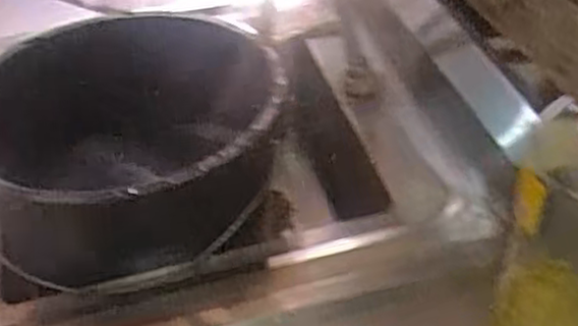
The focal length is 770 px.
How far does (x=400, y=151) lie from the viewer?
101.1 centimetres

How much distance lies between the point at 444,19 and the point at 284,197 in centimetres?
33.7

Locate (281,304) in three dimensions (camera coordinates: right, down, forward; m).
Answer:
(-0.007, 0.128, 0.698)

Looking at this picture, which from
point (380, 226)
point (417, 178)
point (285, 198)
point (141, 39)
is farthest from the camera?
point (285, 198)

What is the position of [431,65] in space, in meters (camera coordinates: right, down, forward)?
(0.167, -0.113, 0.896)

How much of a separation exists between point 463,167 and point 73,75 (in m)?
0.493

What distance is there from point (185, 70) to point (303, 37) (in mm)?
201

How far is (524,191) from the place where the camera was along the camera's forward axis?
1.907 ft

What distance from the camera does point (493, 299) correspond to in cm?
66.5

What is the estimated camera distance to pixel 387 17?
36.93 inches

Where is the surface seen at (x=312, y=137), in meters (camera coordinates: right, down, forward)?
(0.038, -0.041, 1.228)

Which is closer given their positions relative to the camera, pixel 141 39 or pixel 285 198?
pixel 141 39

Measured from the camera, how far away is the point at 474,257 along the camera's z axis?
2.269 ft

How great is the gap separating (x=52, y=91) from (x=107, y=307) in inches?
13.36

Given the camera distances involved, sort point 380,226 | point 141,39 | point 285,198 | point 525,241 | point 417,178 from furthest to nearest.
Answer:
point 285,198
point 417,178
point 141,39
point 380,226
point 525,241

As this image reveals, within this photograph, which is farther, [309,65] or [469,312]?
[309,65]

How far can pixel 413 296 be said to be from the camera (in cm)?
69.1

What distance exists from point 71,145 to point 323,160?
1.410 ft

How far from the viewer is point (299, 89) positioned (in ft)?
3.676

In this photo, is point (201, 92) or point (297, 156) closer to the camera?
point (201, 92)

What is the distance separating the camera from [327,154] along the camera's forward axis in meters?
1.242

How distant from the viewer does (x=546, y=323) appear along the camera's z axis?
635mm
